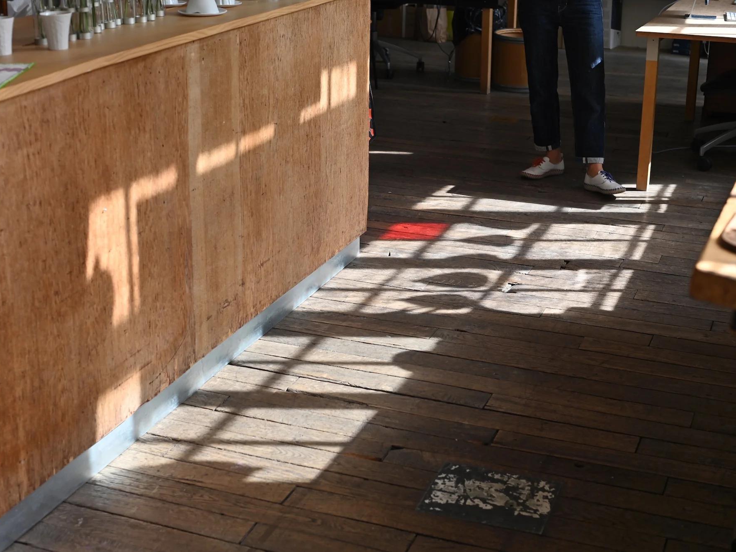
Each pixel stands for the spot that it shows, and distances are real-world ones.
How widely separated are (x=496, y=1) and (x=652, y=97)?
212 centimetres

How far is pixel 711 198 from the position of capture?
468 centimetres

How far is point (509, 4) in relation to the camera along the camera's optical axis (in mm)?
7408

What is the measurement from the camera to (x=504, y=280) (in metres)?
3.73

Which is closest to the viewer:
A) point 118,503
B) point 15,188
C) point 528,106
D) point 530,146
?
point 15,188

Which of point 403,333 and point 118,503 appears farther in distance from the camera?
point 403,333

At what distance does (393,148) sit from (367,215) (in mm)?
1261

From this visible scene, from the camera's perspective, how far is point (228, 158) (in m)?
2.80

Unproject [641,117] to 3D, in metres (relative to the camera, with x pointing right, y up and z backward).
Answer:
(1.57, 0.91, -5.63)

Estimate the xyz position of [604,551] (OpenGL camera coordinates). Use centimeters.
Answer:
(53, -62, -220)

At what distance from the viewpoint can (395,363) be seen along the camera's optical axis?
3.06m

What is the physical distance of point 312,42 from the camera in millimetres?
3210

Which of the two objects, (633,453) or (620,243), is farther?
(620,243)

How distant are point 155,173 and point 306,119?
90 centimetres

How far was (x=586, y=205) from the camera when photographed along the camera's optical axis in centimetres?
460

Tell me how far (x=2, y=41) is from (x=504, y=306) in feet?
6.42

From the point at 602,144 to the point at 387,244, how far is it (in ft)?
4.28

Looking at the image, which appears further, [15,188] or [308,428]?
[308,428]

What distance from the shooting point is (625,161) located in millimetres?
5270

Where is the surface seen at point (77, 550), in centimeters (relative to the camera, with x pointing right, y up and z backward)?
(-65, -61, -216)

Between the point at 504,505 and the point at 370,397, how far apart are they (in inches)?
24.6

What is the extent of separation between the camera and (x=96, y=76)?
218 cm

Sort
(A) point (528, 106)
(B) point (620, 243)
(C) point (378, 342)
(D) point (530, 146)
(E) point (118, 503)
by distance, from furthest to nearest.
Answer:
(A) point (528, 106)
(D) point (530, 146)
(B) point (620, 243)
(C) point (378, 342)
(E) point (118, 503)
